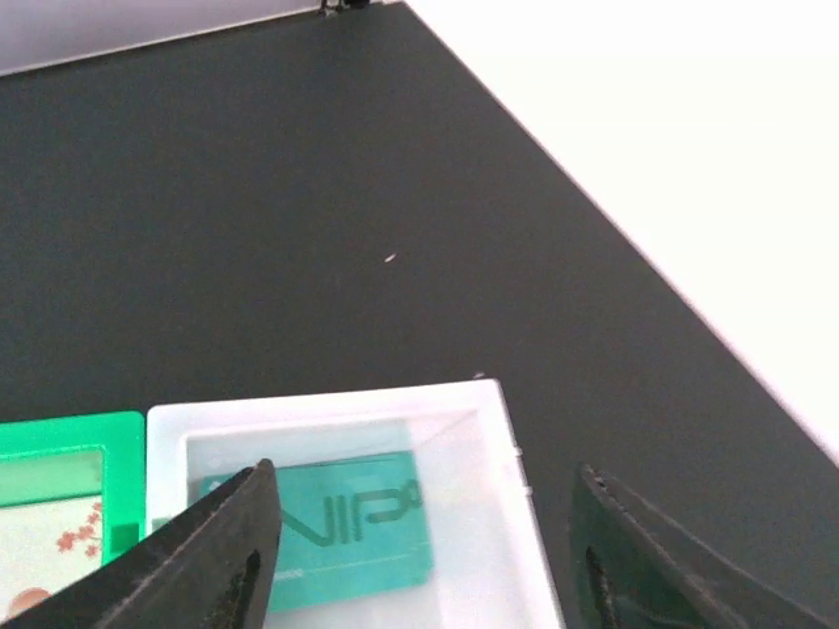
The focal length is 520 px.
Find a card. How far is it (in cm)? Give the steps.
Position in the image: (354, 540)
Opposite edges: (333, 462), (352, 597)
Apparent size = √((352 - 333)² + (597 - 462)²) = 136 px
Real size ≈ 5.5 cm
Distance = focal length × real size / apparent size = 520 × 5.5 / 136 = 21.0 cm
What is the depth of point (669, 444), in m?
0.322
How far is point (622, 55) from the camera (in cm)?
34.5
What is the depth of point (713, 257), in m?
0.367
